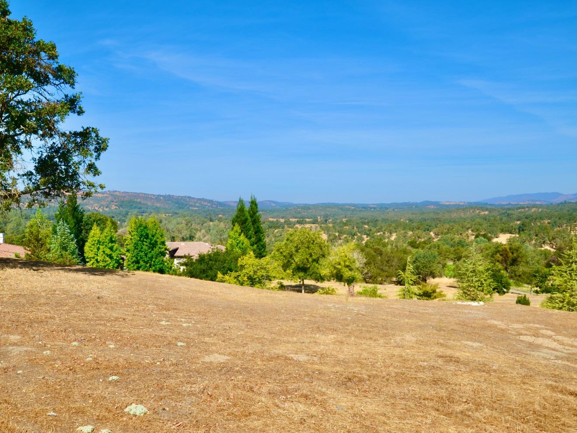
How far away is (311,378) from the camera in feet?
29.6

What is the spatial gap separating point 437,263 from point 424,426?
7702cm

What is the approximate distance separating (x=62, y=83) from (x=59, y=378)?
16894 mm

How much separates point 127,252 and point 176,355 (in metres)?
41.1

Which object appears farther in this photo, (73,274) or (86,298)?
(73,274)

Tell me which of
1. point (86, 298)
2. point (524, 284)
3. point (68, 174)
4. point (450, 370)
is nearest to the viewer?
point (450, 370)

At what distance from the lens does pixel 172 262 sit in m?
48.4

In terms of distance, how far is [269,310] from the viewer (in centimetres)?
1873

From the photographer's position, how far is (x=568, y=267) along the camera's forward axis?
109ft

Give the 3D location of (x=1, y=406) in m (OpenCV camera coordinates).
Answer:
(-4.60, 3.05, 6.11)

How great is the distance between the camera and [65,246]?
5460cm

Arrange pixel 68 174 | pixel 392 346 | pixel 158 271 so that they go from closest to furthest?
pixel 392 346
pixel 68 174
pixel 158 271

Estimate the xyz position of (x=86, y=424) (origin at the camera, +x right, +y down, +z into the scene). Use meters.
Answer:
(-3.11, 3.20, 5.89)

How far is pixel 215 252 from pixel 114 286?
21.3m

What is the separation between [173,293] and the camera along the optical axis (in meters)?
20.0

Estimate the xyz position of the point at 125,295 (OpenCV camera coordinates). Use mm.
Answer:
(-7275, 3542, 17167)

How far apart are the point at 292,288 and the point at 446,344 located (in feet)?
138

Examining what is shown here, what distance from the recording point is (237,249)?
45134 millimetres

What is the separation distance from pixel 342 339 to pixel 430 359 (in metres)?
3.12

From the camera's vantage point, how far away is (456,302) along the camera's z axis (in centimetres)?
2668

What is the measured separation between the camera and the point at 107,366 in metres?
8.52

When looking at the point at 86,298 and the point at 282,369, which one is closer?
the point at 282,369
